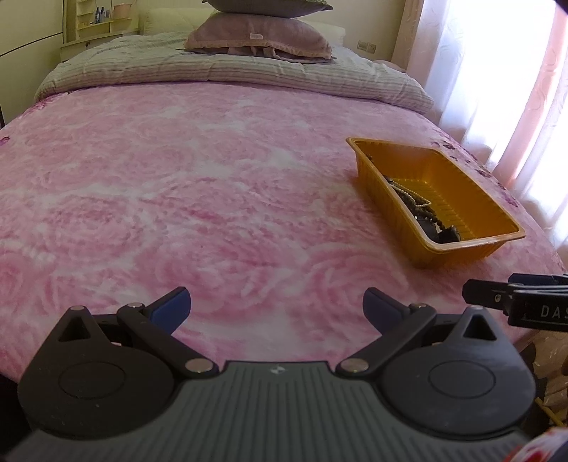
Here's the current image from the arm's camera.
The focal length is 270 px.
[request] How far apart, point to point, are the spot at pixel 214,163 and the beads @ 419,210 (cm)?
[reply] Approx. 30.9 cm.
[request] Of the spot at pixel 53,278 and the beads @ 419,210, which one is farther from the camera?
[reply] The beads @ 419,210.
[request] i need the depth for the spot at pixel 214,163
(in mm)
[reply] Approx. 392 mm.
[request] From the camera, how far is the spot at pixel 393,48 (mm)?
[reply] Approx. 1770 mm.
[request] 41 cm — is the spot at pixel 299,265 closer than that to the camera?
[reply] Yes.
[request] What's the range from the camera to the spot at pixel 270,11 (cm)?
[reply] Approx. 66.5 cm.
